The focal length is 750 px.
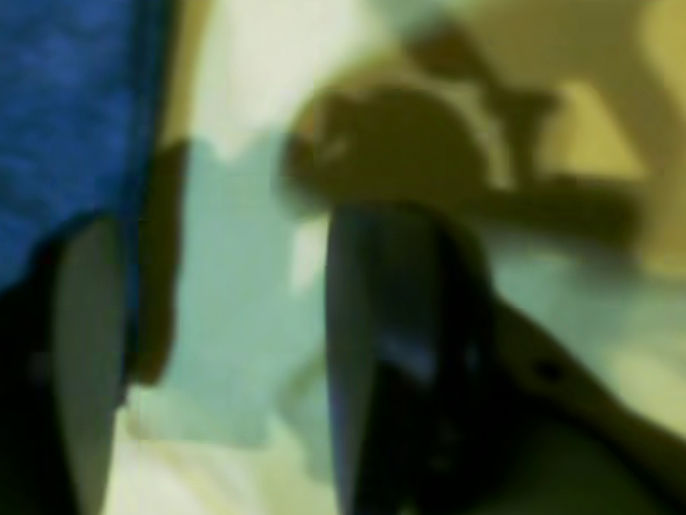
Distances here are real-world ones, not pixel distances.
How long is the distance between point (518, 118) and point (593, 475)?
0.232 feet

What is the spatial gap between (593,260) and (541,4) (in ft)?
0.153

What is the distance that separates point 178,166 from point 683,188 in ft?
0.286

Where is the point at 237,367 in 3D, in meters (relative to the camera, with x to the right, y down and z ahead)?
(-0.023, 0.024, 0.160)

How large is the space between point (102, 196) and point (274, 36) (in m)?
0.043

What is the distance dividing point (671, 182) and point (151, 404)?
113 millimetres

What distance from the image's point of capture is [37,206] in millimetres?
140

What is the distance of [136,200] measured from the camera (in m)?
0.139

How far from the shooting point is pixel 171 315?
154mm

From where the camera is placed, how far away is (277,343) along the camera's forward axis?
15.6 centimetres

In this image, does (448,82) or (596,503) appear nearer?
(596,503)

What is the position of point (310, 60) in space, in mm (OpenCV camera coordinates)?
(-6, -33, 129)

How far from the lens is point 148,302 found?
0.501ft

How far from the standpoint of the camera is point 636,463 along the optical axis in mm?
72

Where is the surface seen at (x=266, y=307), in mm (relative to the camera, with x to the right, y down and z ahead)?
(-16, 10, 152)

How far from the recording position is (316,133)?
0.134m

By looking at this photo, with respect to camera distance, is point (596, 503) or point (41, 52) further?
point (41, 52)

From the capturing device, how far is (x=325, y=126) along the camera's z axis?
5.25 inches

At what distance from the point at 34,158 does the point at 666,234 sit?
0.374 ft

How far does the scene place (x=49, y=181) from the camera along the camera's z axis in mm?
137
